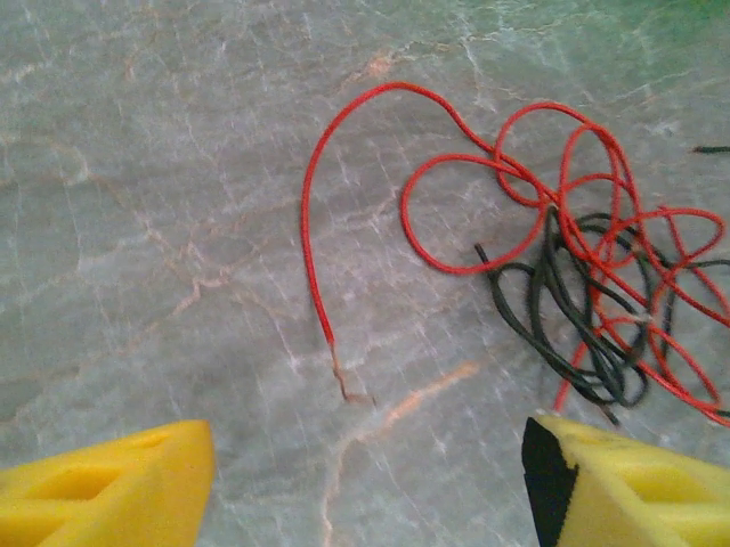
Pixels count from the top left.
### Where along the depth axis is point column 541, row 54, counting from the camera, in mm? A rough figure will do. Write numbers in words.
two hundred eighty-three millimetres

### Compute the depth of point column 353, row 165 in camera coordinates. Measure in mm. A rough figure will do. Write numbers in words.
two hundred twenty-seven millimetres

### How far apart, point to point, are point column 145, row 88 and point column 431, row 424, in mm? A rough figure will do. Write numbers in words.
two hundred four millimetres

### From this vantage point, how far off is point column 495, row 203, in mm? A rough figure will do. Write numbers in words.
two hundred forty-seven millimetres

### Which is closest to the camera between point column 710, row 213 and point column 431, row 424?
point column 431, row 424

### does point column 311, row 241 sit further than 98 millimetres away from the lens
yes

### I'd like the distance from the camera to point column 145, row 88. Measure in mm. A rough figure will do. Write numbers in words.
two hundred four millimetres

